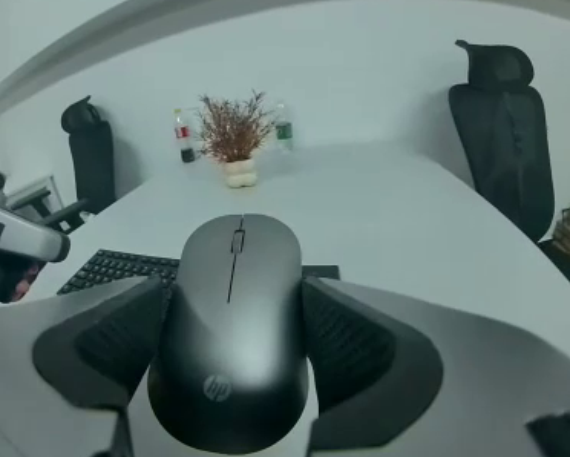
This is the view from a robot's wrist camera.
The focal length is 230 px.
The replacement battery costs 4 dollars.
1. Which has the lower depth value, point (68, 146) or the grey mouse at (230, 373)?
grey mouse at (230, 373)
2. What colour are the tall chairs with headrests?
The chairs are black.
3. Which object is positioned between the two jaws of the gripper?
A computer mouse
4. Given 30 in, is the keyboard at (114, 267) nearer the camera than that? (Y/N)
Y.
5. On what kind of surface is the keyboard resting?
A white tabletop
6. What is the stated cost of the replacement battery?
The replacement battery costs 4 dollars.
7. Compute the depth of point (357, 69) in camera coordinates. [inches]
29.4
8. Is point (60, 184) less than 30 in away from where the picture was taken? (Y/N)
N.
